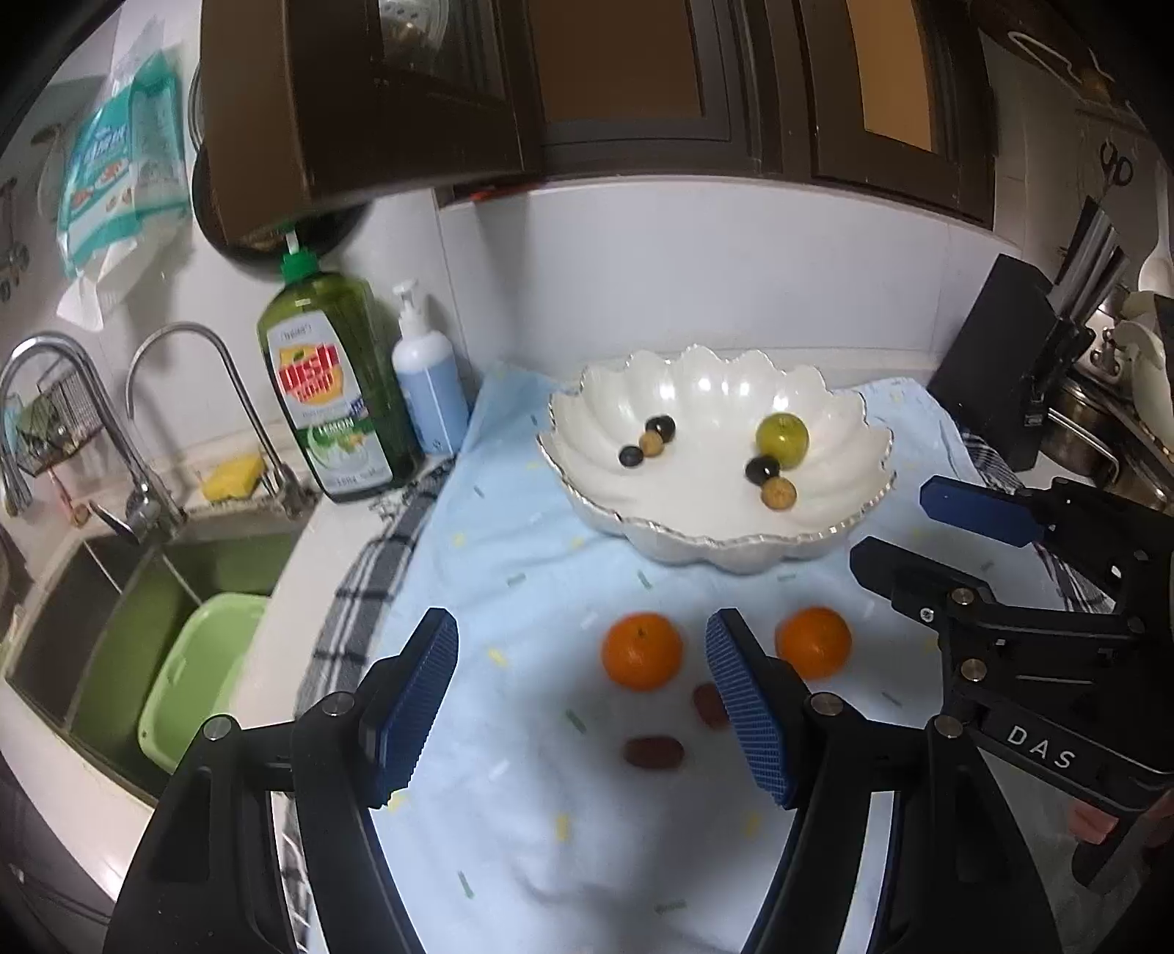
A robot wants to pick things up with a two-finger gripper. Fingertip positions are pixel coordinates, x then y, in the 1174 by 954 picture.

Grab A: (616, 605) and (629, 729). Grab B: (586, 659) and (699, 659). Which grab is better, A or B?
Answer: B

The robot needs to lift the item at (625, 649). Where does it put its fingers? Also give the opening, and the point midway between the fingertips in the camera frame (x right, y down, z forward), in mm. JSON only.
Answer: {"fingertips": [[584, 660], [700, 659]], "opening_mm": 68, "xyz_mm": [35, 93, 247]}

